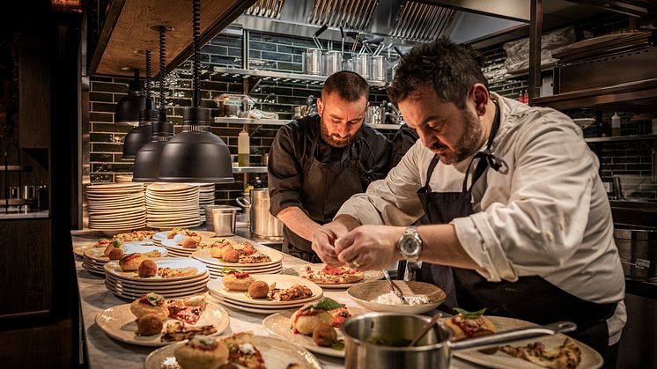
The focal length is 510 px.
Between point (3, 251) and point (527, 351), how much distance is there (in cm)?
522

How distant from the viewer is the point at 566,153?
4.59 ft

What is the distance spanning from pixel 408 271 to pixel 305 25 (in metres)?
3.72

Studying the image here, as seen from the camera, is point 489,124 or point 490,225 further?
point 489,124

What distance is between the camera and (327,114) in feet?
9.62

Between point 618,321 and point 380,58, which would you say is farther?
point 380,58

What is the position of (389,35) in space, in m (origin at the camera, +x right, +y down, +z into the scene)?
(0.67, -1.62, 5.58)

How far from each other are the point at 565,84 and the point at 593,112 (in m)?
2.50

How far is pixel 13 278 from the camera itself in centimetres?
504

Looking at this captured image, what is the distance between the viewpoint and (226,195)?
5.46m

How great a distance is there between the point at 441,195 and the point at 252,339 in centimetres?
93

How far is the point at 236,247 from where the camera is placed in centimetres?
262

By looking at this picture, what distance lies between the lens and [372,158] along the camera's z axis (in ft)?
10.9

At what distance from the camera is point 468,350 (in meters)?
1.30

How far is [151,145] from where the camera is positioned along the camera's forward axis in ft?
9.01

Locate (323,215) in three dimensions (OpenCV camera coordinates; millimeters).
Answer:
(-31, 194, 3225)

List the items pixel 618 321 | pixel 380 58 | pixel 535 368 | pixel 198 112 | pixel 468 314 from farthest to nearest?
pixel 380 58 → pixel 198 112 → pixel 618 321 → pixel 468 314 → pixel 535 368

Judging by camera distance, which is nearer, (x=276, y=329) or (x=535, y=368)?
(x=535, y=368)

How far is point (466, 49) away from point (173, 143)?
120cm

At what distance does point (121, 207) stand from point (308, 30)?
276 centimetres

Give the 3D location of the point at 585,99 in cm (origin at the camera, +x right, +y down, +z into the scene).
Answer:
(146, -49, 291)

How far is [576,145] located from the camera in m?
1.43

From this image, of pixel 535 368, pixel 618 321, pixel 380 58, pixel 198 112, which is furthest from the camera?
pixel 380 58
